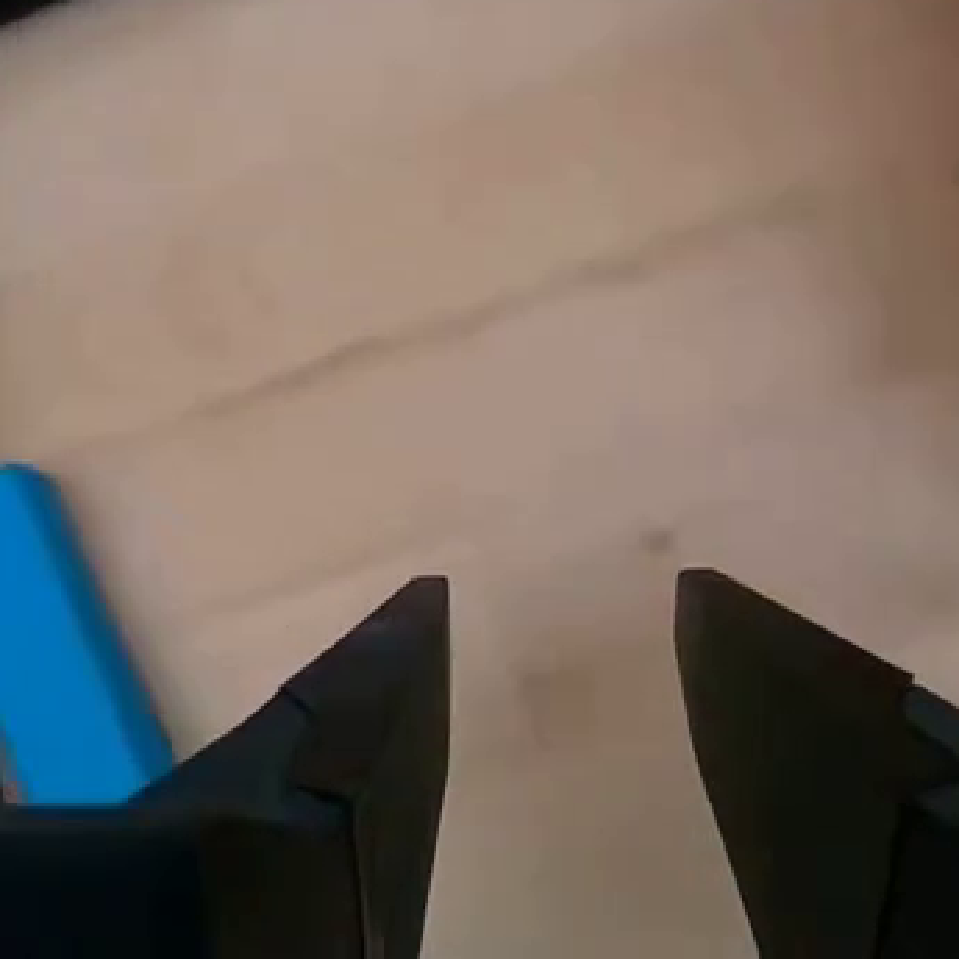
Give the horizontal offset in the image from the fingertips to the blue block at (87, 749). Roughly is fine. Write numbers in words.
eight centimetres to the left
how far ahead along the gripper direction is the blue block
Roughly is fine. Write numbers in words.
five centimetres
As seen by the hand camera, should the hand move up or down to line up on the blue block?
down
